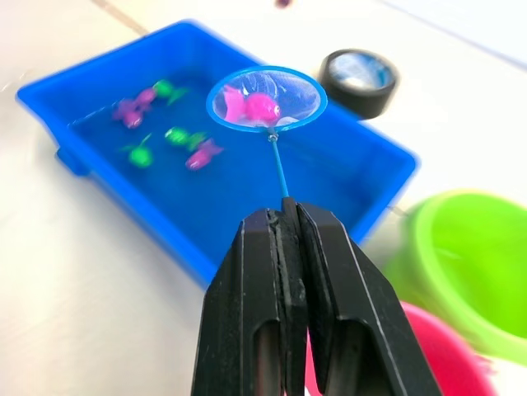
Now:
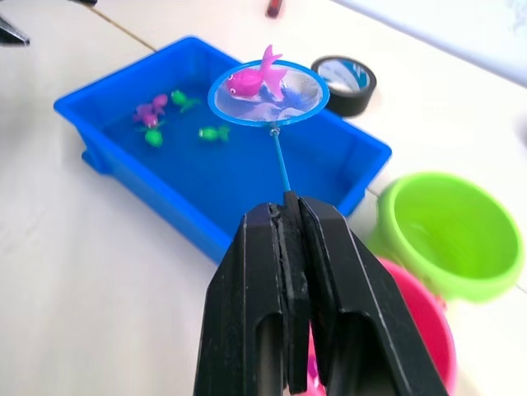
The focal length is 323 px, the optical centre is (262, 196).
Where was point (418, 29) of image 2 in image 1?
[446, 23]
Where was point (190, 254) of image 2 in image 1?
[171, 278]
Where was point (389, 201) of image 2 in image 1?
[417, 224]
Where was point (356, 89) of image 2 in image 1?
[376, 87]
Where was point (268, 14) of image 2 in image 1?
[278, 3]
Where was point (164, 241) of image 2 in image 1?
[141, 260]
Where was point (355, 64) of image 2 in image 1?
[374, 59]
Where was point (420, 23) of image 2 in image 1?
[448, 17]
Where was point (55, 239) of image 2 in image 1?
[13, 253]
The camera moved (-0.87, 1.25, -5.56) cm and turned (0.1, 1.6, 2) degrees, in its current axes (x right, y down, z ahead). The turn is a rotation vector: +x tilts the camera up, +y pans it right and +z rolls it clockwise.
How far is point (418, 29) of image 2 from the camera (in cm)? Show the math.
In image 1: (446, 23)
Lens distortion: small
Without the rotation = (446, 23) rotated by (-0.1, -1.6, -2) degrees = (428, 20)
Shift in x = 428 − 418 = 10 px
Pixels from centre = 428 − 262 = 166 px
Depth = (focal length × move right − pixels from centre × move ahead) ÷ shift = (323 × (-0.87) − 166 × (-5.56)) ÷ 10 = (-281.01 − (-922.96)) ÷ 10 = 641.95 ÷ 10 = 64.2 cm
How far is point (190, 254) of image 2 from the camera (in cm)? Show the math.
In image 1: (171, 278)
Lens distortion: small
Without the rotation = (171, 278) rotated by (-0.1, -1.6, -2) degrees = (164, 283)
Shift in y = 283 − 254 = 29 px
Pixels from centre = 283 − 196 = 87 px
Depth = (focal length × move down − pixels from centre × move ahead) ÷ shift = (323 × 1.25 − 87 × (-5.56)) ÷ 29 = (403.75 − (-483.72)) ÷ 29 = 887.47 ÷ 29 = 30.6 cm
